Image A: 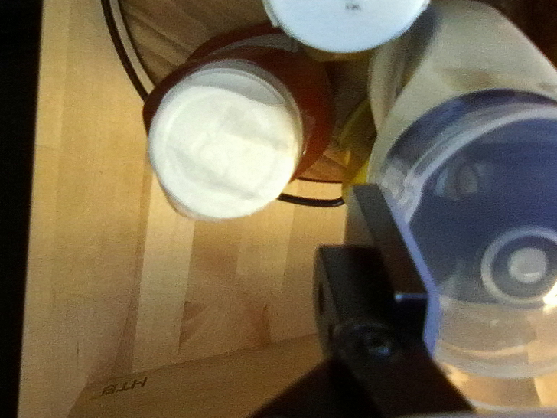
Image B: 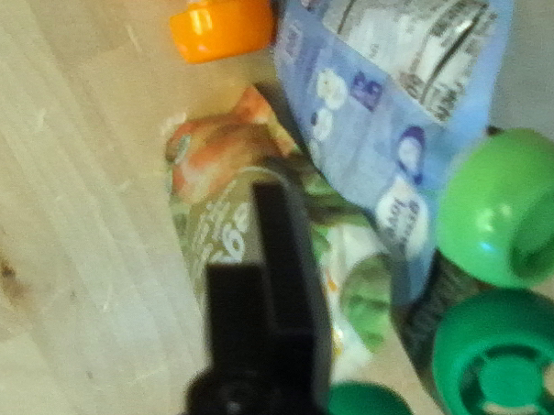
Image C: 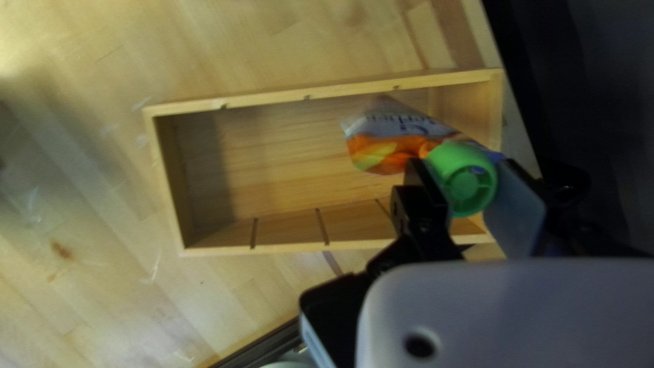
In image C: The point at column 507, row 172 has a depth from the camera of fifteen centimetres.
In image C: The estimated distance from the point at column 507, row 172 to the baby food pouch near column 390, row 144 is six centimetres.
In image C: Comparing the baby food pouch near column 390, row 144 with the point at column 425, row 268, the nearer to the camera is the point at column 425, row 268.
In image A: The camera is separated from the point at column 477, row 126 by sixteen centimetres.
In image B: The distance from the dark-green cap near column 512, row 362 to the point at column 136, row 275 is eighteen centimetres.
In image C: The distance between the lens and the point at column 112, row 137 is thirty-two centimetres.
